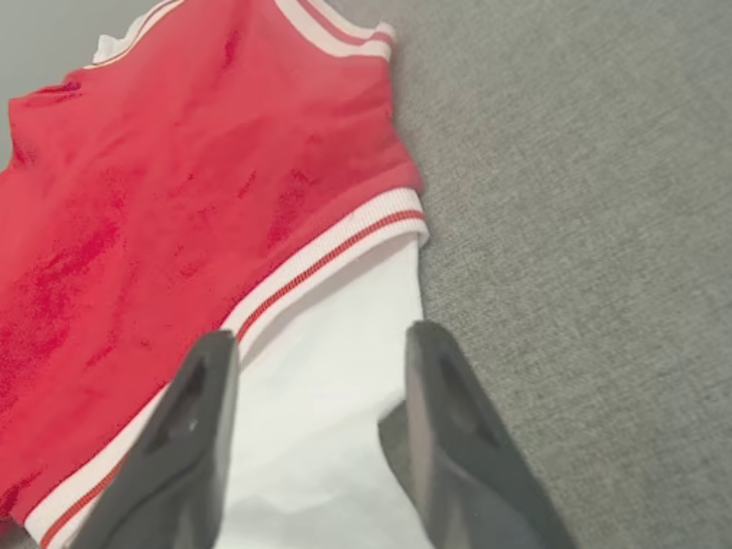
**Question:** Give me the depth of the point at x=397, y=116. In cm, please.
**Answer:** 22.5 cm

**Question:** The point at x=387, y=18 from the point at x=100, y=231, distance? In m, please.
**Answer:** 0.142 m

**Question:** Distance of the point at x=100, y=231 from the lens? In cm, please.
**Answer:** 28.3 cm

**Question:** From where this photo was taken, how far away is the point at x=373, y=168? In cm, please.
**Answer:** 20.6 cm

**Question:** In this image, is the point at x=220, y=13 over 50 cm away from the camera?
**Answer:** no

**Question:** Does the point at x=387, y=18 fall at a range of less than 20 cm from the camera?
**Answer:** no

